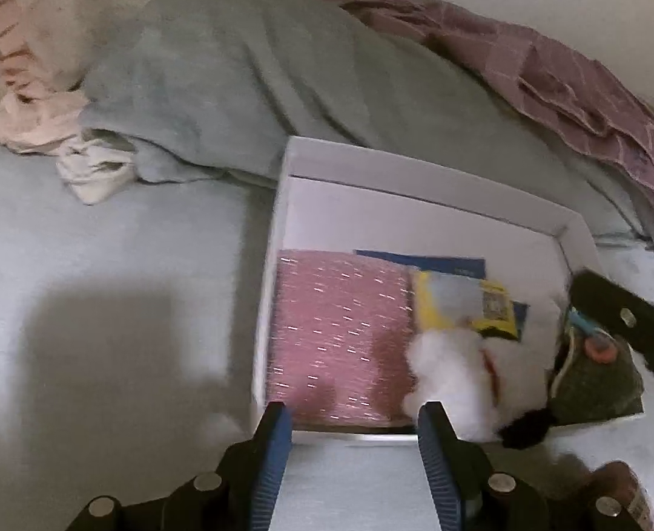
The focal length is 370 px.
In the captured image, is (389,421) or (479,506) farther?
(389,421)

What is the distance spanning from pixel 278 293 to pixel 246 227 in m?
0.087

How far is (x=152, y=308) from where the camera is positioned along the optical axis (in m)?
0.218

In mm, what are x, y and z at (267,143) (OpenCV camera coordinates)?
(-46, -94, 273)

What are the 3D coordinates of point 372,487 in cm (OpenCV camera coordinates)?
(2.3, 11.5, 16.8)

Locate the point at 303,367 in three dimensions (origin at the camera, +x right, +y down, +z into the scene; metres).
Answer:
(-0.012, 0.051, 0.182)

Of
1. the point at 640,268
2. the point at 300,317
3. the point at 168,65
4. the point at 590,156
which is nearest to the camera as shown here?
the point at 300,317

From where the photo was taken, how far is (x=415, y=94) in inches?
10.78

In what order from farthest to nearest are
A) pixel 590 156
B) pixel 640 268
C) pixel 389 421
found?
1. pixel 640 268
2. pixel 590 156
3. pixel 389 421

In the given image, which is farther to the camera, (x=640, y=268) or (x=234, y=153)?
(x=640, y=268)

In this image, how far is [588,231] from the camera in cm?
27.7

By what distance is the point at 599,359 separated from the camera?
18.6 cm

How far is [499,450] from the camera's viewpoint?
0.616 feet

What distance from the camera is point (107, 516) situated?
0.058 meters

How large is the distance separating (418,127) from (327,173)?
0.268 feet

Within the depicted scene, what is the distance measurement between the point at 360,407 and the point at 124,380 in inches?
5.34

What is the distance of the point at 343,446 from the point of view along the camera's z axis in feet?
0.578

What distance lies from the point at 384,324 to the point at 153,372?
136 millimetres

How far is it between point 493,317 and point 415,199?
0.407 feet

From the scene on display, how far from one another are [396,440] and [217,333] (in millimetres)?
122

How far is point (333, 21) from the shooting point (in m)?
0.265

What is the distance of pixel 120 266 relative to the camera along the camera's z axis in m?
0.235

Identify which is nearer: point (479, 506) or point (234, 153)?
point (479, 506)
